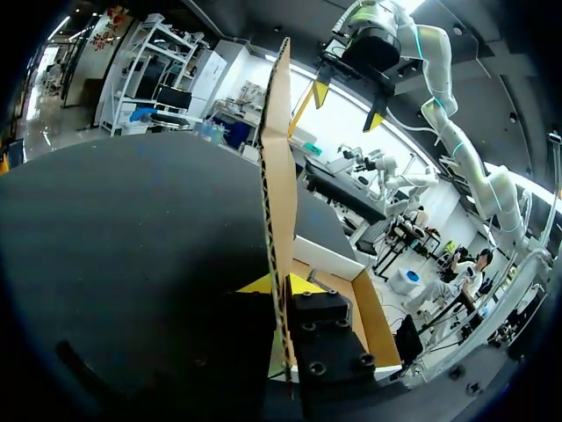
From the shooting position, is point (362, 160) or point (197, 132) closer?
point (362, 160)

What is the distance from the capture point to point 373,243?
1.910m

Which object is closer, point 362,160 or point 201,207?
point 201,207

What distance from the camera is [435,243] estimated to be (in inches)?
180.40

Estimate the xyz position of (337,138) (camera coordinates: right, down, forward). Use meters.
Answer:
(1.425, -1.756, 4.429)

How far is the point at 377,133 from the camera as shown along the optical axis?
4301mm

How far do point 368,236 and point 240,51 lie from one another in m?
4.855

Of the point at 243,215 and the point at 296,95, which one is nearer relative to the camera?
the point at 243,215

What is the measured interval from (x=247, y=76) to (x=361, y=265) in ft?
17.595

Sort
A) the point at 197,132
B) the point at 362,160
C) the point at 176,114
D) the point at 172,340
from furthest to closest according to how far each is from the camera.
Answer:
the point at 197,132
the point at 362,160
the point at 176,114
the point at 172,340

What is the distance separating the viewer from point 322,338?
0.196 feet

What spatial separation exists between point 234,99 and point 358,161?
3858mm

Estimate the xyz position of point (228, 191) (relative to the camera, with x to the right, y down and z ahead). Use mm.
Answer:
(-113, -32, 378)

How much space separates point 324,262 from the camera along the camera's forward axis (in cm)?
28.2

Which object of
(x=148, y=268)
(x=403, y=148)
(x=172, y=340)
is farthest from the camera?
(x=403, y=148)

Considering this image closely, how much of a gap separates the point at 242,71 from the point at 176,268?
5.457 metres

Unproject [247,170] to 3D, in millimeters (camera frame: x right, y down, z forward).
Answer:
(-109, -109, 559)

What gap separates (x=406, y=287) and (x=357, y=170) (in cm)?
171.6

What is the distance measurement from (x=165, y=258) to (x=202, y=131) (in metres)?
3.738

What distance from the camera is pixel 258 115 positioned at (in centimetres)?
437.1

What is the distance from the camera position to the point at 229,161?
1.836ft

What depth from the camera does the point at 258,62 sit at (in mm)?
3912

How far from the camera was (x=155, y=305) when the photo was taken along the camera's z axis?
117 millimetres
